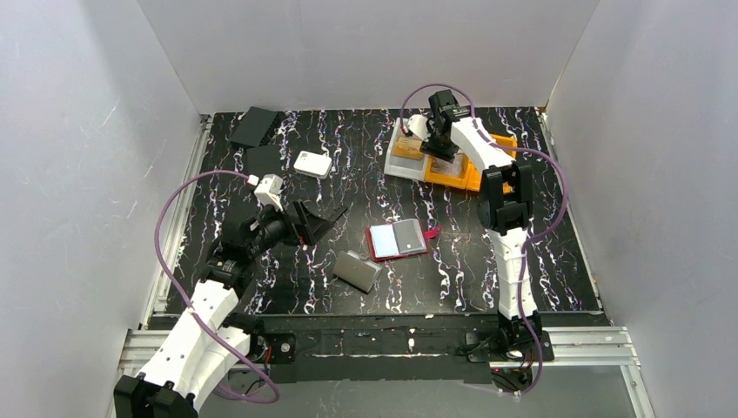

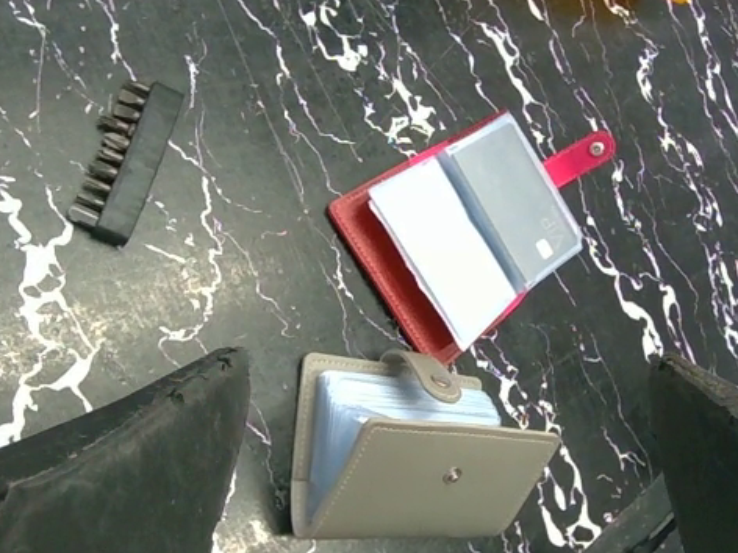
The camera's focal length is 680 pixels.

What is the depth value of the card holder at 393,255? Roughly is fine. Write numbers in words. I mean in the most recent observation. three hundred fifty-nine millimetres
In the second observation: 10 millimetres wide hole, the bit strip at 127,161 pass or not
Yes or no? no
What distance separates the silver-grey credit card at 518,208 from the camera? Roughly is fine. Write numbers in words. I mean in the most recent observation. four hundred one millimetres
